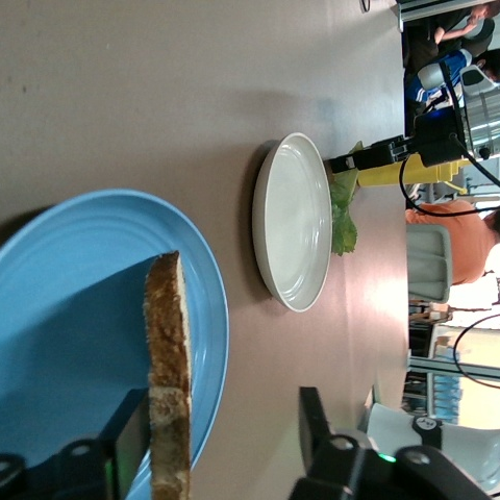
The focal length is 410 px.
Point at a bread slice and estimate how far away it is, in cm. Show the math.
Location: (166, 307)
Opposite edges: (149, 376), (190, 375)
Span in pixels = sqrt((190 - 149)**2 + (376 - 375)**2) = 41 px
Physical span ~ 1.6 cm
Depth = focal length * physical span / span in pixels = 410 * 1.6 / 41 = 16.0 cm
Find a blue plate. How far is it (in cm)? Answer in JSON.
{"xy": [43, 353], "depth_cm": 19.8}
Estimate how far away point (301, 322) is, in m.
0.531
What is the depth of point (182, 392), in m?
0.159
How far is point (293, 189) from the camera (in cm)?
48.8
